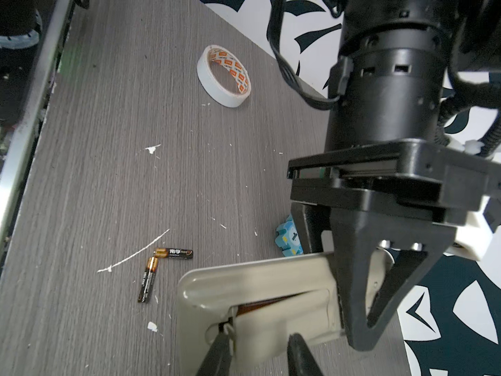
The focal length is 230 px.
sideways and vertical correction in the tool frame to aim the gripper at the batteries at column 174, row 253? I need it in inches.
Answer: left 4; down 3
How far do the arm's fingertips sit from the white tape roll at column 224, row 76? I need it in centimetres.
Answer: 43
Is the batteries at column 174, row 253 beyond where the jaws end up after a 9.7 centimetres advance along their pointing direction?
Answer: Yep
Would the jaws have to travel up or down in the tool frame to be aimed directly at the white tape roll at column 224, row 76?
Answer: up
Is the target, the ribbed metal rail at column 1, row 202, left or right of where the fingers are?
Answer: left
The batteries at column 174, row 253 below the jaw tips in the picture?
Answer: Nope
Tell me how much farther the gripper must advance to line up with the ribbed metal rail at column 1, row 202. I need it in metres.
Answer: 0.12
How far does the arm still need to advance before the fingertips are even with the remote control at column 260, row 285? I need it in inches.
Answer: 1
